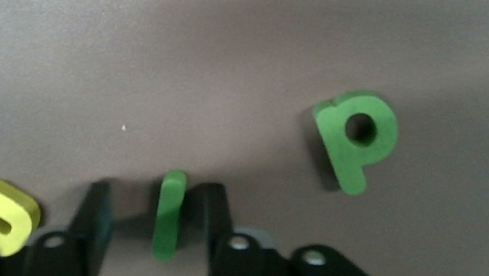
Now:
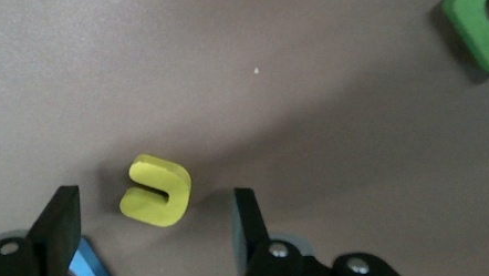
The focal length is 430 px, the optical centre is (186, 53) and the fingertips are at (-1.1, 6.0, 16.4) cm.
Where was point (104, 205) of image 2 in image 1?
out of view
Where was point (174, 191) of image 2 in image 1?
[17, 224]
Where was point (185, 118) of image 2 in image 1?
[49, 156]
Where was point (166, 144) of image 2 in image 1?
[23, 176]
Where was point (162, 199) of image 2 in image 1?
[4, 228]
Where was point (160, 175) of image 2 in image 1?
[7, 206]
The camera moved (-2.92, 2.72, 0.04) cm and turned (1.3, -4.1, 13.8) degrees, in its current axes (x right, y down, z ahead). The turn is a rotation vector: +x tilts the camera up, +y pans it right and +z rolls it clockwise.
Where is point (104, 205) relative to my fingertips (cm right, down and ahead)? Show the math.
Match in image 1: out of view, so can't triangulate
Depth by eye ≈ 16.9 cm
Right of the camera = (x − centre x) × depth ÷ focal length = (104 − 186) × 16.9 ÷ 430 = -3.2 cm
Down from the camera = (y − centre y) × depth ÷ focal length = (205 − 53) × 16.9 ÷ 430 = 6.0 cm
From the fingertips = (right, down, depth) − fingertips = (-3.2, 6.0, 16.9) − (-1.1, 6.0, 16.4) = (-2.1, 0.0, 0.5) cm
Would closing now pinch that exact spot? maybe
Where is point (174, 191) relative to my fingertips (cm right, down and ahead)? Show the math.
Match in image 1: (17, 224)
Lens distortion: small
Without the rotation = (17, 224) rotated by (-1.3, 4.1, -13.8) degrees = (96, 263)
Parallax in x = 96 − 174 = -78 px
Pixels from centre = 96 − 186 = -90 px
Depth = (focal length × move right − pixels from centre × move ahead) ÷ parallax = (430 × (-2.92) − (-90) × 0.04) ÷ (-78) = (-1255.6 − (-3.6)) ÷ (-78) = -1252 ÷ (-78) = 16.1 cm
Right of the camera = (x − centre x) × depth ÷ focal length = (174 − 186) × 16.1 ÷ 430 = -0.4 cm
Down from the camera = (y − centre y) × depth ÷ focal length = (191 − 53) × 16.1 ÷ 430 = 5.2 cm
From the fingertips = (right, down, depth) − fingertips = (-0.4, 5.2, 16.1) − (-1.1, 6.0, 16.4) = (0.7, -0.8, -0.3) cm
Would closing now pinch that exact spot? yes
